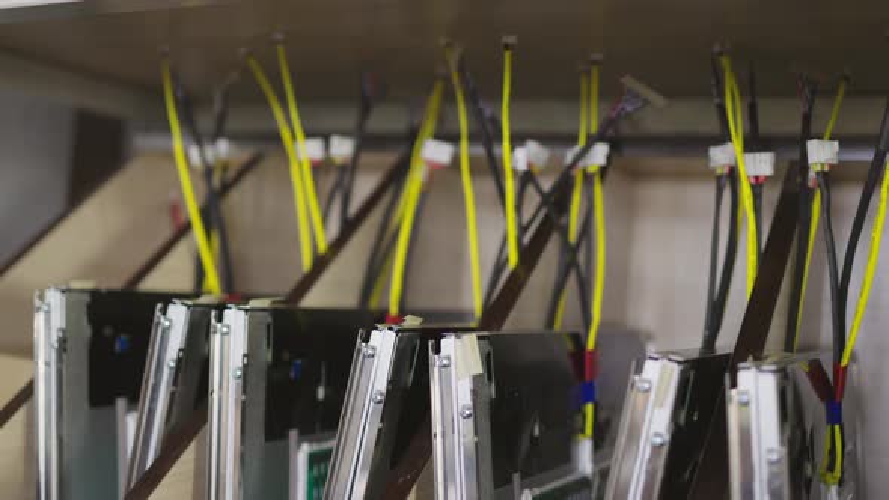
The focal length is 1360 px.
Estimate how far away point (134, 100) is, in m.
1.042
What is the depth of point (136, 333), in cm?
82.4
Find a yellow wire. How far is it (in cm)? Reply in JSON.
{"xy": [467, 189], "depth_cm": 80.8}
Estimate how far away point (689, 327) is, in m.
0.911
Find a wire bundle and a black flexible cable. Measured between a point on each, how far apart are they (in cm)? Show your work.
Wire bundle: pixel (186, 182), depth ≈ 88.3 cm
Black flexible cable: pixel (802, 214), depth ≈ 74.4 cm
Gap across the image ≈ 36.5 cm
Depth gap = 88.3 - 74.4 = 13.9 cm
Distance = sqrt(gap across the image^2 + depth gap^2) = sqrt(36.5^2 + 13.9^2) = 39.1 cm
